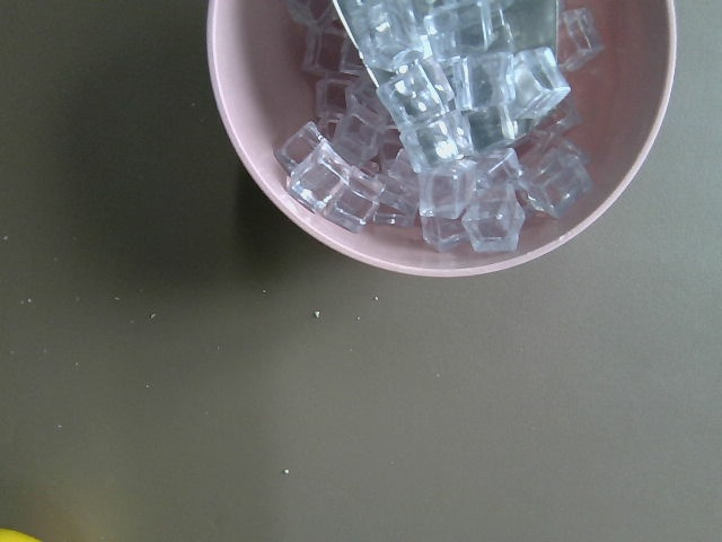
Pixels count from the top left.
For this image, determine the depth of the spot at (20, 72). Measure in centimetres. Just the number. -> 30.5
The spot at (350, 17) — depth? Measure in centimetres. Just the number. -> 22.3
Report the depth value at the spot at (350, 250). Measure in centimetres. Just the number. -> 22.5
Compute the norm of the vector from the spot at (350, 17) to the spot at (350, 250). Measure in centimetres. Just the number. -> 9.9
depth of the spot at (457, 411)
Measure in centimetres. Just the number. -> 32.8
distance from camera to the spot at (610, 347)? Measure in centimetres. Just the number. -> 33.0
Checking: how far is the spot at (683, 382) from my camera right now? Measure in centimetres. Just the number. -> 33.3
